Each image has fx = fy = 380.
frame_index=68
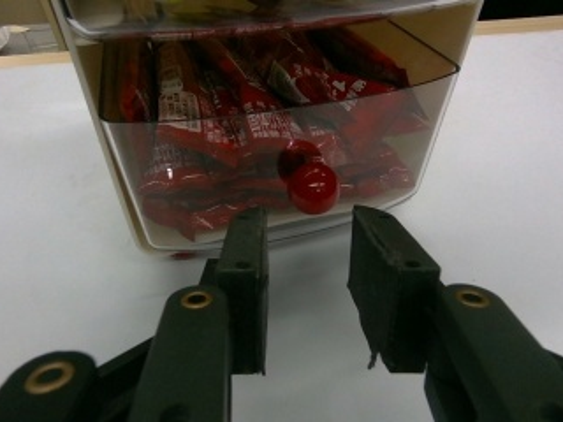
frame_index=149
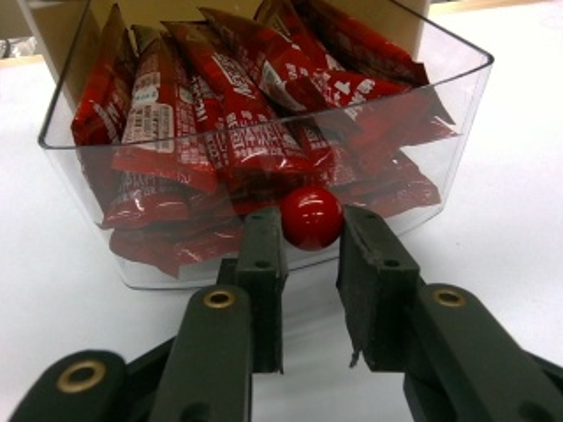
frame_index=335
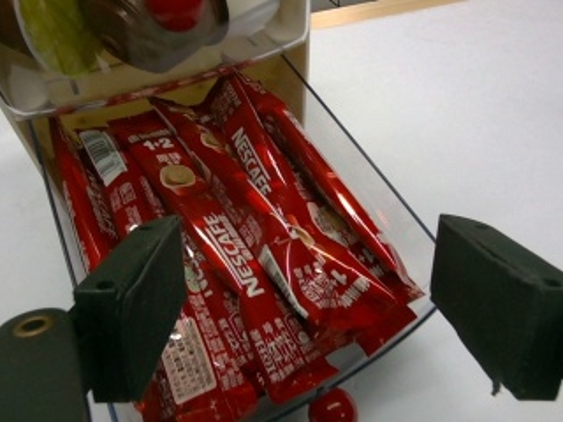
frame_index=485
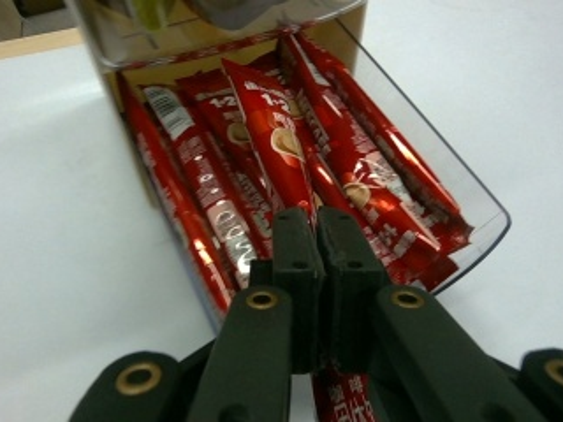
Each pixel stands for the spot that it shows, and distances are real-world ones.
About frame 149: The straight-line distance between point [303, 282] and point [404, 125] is 7.2 centimeters.
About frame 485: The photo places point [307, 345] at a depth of 7.8 centimeters.
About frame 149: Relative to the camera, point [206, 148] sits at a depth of 9.4 centimeters.
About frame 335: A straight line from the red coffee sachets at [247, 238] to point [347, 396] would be 6.9 centimeters long.
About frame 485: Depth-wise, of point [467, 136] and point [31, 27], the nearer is point [467, 136].
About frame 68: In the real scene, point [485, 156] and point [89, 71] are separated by 22.1 centimeters, point to point.
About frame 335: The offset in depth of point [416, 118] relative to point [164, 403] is 18.5 centimeters.
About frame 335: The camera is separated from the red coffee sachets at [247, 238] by 15.7 centimeters.
